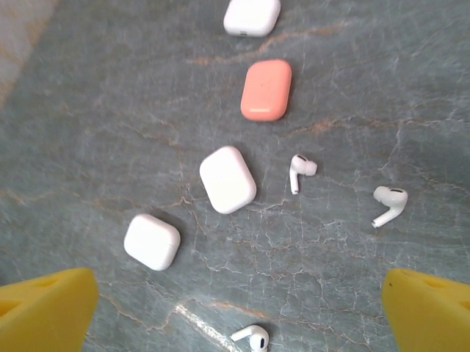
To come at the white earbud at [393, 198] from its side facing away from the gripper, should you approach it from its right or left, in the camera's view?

right

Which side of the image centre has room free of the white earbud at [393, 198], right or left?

left

